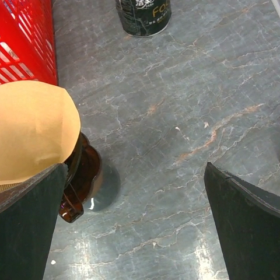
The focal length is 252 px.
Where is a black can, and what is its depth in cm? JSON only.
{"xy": [145, 11], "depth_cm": 43.1}
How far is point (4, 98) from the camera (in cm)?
21.4
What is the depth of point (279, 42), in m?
0.45
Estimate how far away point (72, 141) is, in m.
0.20
